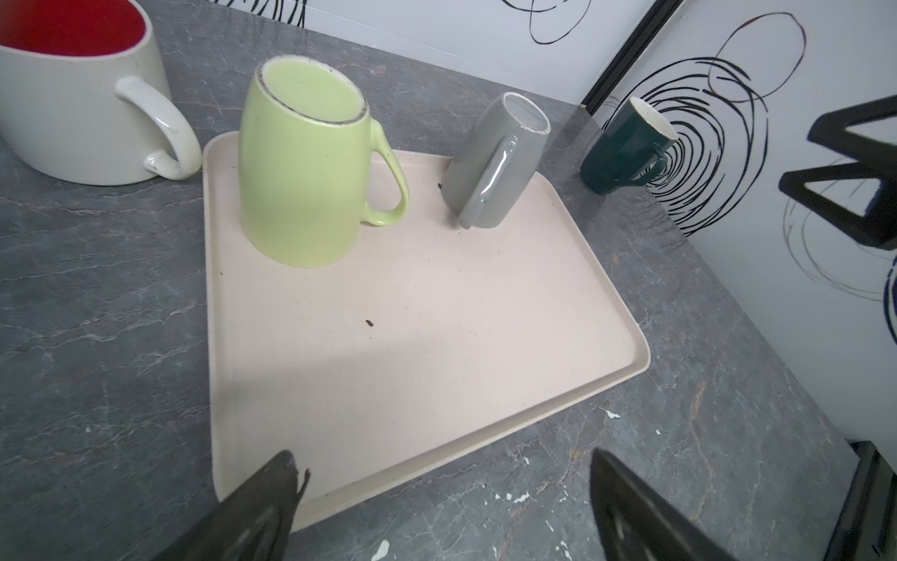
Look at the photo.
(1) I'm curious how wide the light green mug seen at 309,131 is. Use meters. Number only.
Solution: 0.096
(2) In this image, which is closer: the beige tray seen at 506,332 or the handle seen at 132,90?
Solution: handle
